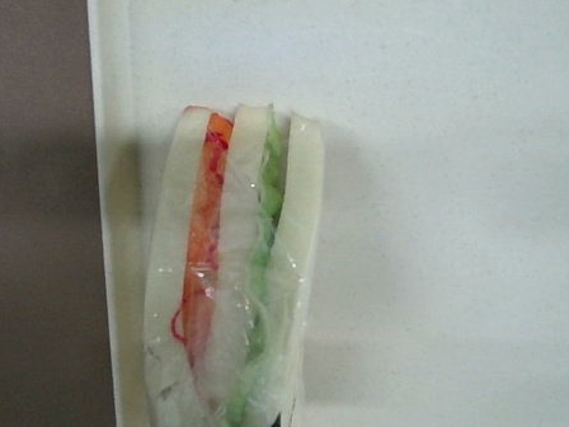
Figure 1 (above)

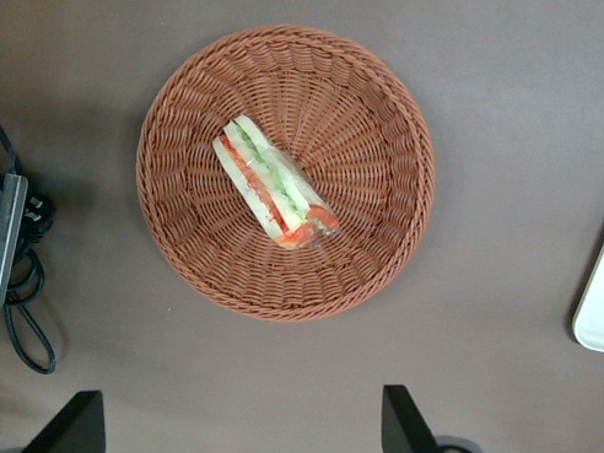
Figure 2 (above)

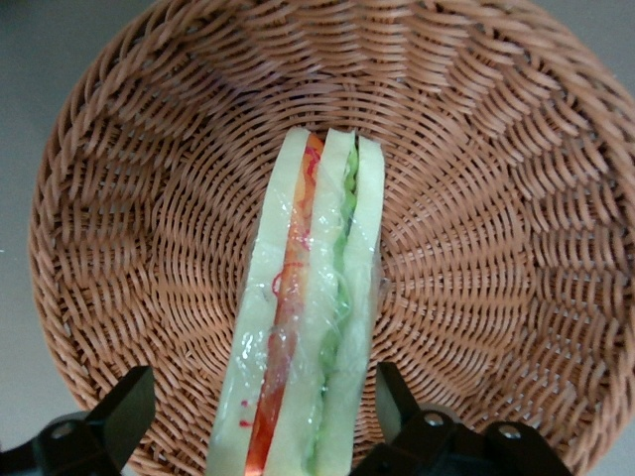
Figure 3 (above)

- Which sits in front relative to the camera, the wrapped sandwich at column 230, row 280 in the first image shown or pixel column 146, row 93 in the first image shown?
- The wrapped sandwich at column 230, row 280 in the first image shown.
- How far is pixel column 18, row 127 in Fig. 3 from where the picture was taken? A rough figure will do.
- 23 cm.
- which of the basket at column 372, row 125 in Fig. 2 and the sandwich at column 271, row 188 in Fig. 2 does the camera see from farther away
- The basket.
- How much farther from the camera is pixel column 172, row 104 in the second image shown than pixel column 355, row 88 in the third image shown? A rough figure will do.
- 27 cm.
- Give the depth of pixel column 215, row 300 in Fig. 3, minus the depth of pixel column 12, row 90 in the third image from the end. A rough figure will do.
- 4 cm.
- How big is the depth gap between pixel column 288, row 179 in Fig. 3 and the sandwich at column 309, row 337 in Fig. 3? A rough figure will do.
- 3 cm.
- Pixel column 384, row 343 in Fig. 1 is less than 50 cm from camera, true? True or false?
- True.
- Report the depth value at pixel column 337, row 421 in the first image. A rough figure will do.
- 21 cm.
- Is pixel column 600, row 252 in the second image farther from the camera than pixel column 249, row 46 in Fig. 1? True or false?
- True.
